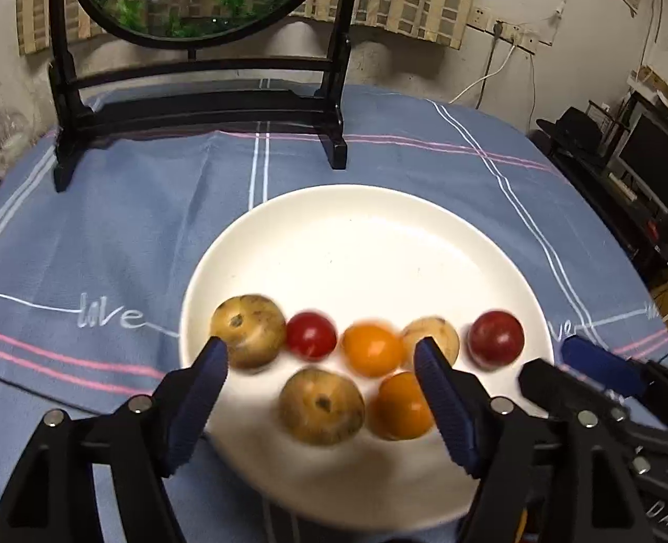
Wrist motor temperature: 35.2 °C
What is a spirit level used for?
A spirit level is used to check whether a surface is perfectly horizontal or vertical.
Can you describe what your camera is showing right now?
A round white dish holding several brownish-yellow, orange and dark red round items sits on a blue cloth with white and pink lines. Black gripper parts reach in from the bottom and right, and a black stand holding a round frame is at the back. Wall sockets with cables and a dark desk area are visible in the background.
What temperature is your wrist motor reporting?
My wrist motor is reporting 35.2 °C.
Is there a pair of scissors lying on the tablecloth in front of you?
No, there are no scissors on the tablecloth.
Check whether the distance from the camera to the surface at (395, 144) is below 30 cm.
no
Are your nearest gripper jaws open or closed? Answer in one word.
Open
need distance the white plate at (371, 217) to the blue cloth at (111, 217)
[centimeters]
I'd say 24 cm.
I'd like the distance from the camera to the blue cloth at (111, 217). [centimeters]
Around 24 cm.
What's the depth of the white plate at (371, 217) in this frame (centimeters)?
I'd say 27 cm.
